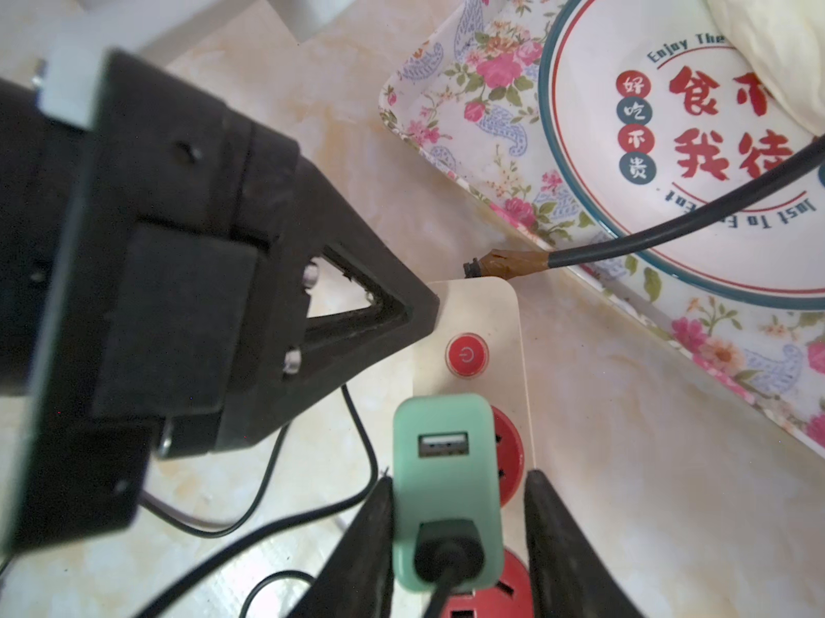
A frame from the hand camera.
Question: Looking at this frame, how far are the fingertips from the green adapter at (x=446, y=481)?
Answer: 1.1 cm

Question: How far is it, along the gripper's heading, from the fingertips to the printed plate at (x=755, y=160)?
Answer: 13.0 cm

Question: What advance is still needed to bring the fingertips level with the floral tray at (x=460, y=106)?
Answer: 17.0 cm

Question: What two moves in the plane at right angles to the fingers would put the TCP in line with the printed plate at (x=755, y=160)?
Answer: 15.2 cm right / 6.6 cm up

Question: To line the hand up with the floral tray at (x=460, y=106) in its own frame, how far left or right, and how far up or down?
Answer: 0.2 cm left / 9.0 cm up

